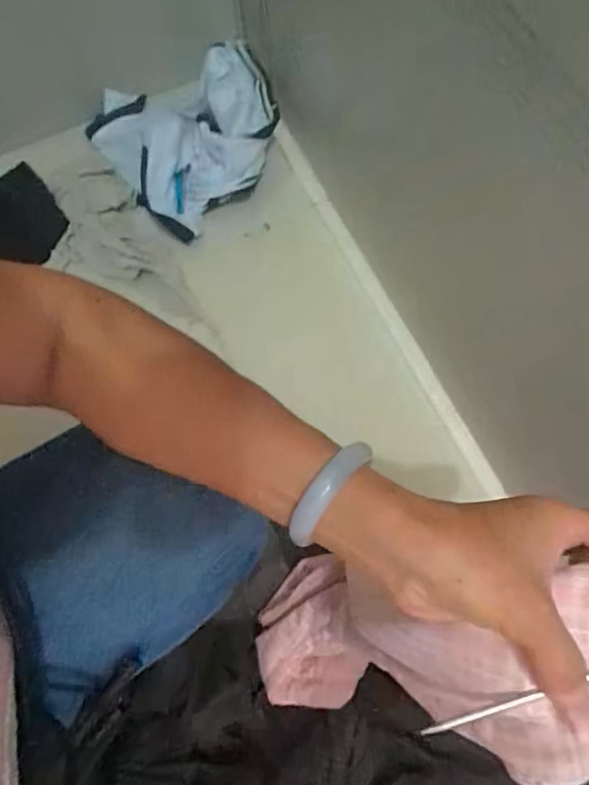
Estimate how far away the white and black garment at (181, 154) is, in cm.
74.3
